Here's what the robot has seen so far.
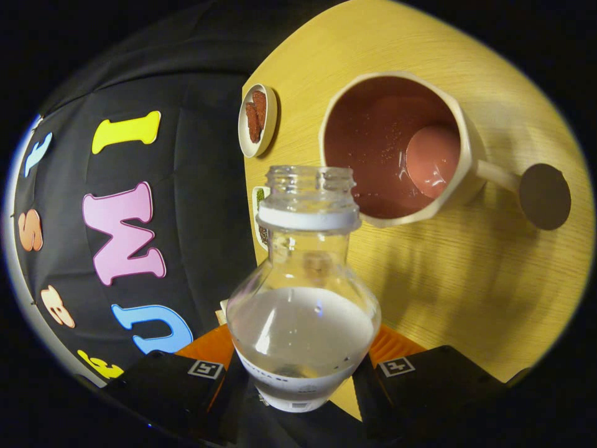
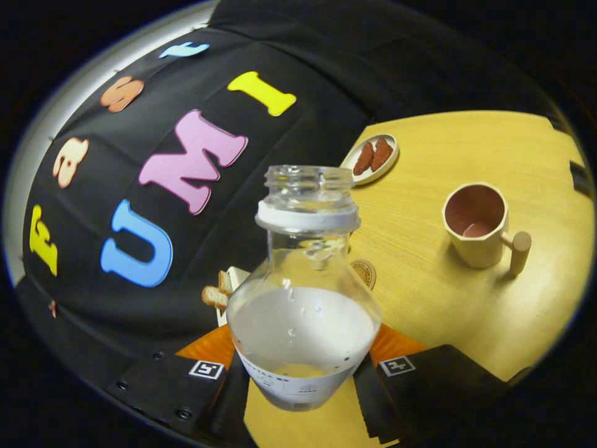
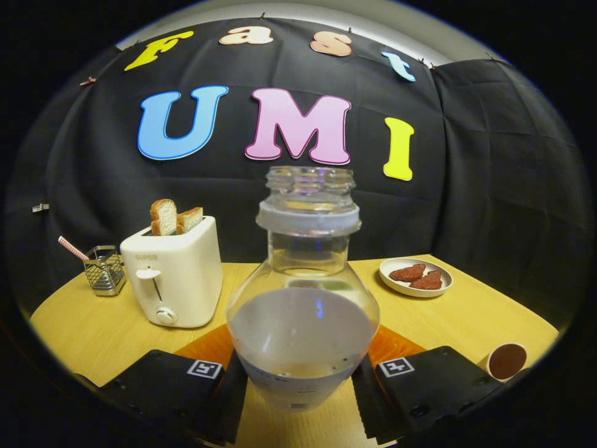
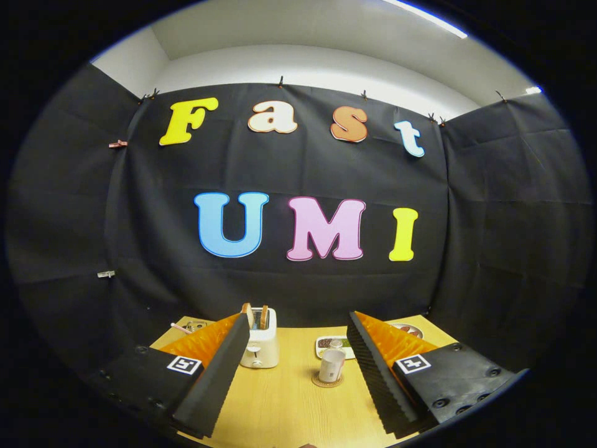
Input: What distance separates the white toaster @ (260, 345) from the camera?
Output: Looks like 439 mm.
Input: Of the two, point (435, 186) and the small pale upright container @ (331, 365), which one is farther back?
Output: point (435, 186)
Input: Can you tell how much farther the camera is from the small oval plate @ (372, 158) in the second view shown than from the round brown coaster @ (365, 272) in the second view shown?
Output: About 203 mm.
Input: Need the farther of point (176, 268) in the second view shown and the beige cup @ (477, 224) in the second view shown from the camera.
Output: I'd go with point (176, 268) in the second view shown.
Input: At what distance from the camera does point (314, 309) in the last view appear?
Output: 856 mm.
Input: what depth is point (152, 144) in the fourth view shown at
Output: I'd estimate 737 mm.
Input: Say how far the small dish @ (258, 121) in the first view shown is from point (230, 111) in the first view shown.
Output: Roughly 432 mm in a straight line.
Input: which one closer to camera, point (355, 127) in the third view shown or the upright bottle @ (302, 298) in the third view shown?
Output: Pretty sure it's the upright bottle @ (302, 298) in the third view shown.
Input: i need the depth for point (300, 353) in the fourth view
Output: Its depth is about 561 mm.
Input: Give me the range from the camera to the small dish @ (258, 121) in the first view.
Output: 400 mm, roughly.
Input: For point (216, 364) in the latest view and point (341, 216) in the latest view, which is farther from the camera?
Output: Point (341, 216) in the latest view is farther.
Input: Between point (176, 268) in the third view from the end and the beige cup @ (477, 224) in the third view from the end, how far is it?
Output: They're about 844 mm apart.
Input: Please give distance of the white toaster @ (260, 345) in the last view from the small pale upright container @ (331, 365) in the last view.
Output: Around 194 mm, point to point.
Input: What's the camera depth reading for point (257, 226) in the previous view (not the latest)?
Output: Looks like 625 mm.
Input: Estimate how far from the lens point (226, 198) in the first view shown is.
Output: Around 689 mm.
